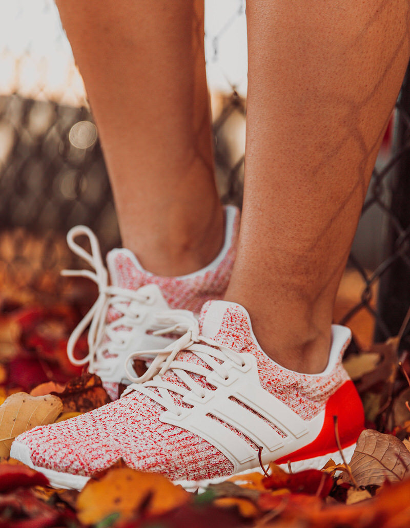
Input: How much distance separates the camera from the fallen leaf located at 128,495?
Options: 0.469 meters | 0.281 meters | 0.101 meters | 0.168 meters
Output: 0.469 meters
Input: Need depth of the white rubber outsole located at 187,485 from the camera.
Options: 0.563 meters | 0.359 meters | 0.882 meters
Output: 0.563 meters
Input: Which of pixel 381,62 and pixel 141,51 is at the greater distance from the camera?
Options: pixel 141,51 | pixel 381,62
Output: pixel 141,51
